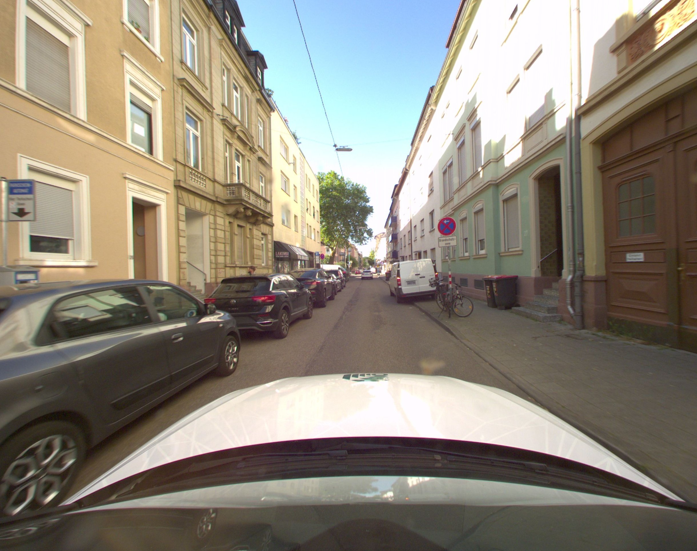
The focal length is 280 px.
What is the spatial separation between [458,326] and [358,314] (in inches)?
141

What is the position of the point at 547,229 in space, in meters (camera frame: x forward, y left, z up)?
(7.69, -5.77, 1.31)

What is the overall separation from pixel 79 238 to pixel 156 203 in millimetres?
2695

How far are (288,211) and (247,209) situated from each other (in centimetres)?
1063

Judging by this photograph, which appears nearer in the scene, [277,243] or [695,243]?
[695,243]

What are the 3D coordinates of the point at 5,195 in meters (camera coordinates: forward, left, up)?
(5.43, 6.35, 1.47)

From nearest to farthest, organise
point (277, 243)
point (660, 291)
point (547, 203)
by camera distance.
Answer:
1. point (660, 291)
2. point (547, 203)
3. point (277, 243)

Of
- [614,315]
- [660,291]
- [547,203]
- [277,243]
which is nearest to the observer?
[660,291]

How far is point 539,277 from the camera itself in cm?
769

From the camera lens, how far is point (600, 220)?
18.0 ft

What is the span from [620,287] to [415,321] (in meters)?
4.58

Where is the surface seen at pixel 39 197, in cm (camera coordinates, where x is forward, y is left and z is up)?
(530, 563, 142)

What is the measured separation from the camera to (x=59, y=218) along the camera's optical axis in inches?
260

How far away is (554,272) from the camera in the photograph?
7672 mm

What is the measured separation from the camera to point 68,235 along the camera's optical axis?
22.3 ft

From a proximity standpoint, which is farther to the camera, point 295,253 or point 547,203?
point 295,253

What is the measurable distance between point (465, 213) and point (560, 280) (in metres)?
6.81

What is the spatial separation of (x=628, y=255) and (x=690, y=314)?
1.32 meters

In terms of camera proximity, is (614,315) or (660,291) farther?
(614,315)

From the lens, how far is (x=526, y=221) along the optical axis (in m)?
8.05

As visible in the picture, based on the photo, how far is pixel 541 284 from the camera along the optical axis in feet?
25.2

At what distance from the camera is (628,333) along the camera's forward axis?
4.94 meters

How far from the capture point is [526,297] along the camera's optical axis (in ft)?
26.4
